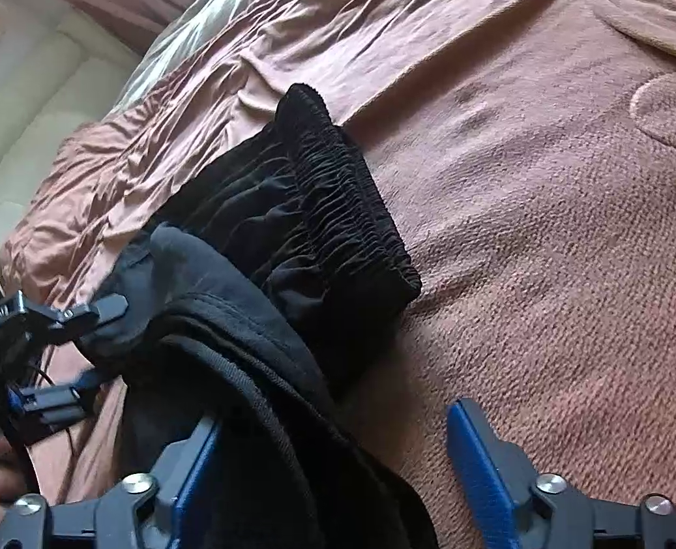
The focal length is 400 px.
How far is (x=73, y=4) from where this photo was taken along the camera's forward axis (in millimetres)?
1216

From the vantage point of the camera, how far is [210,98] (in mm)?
563

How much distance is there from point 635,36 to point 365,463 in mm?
233

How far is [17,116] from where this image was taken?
1174 mm

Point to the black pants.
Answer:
(283,267)

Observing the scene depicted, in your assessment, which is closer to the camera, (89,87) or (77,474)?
(77,474)

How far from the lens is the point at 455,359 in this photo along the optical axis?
0.456 ft

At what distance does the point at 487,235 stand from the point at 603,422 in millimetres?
85

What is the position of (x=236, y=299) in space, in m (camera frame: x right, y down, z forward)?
(-0.033, 0.008, 0.130)

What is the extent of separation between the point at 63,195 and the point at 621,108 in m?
1.065

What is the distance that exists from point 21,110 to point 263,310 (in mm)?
1782

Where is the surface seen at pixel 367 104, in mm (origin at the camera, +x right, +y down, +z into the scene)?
(18, -106, 241)

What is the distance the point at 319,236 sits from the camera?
0.145 metres

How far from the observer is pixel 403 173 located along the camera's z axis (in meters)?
0.205

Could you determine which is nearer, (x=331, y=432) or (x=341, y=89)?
(x=331, y=432)

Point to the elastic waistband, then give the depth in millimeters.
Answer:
(348,195), 150 millimeters

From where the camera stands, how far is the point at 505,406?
12.0 cm

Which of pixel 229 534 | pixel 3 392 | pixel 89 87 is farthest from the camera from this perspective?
pixel 89 87

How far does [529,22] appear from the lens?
0.198m
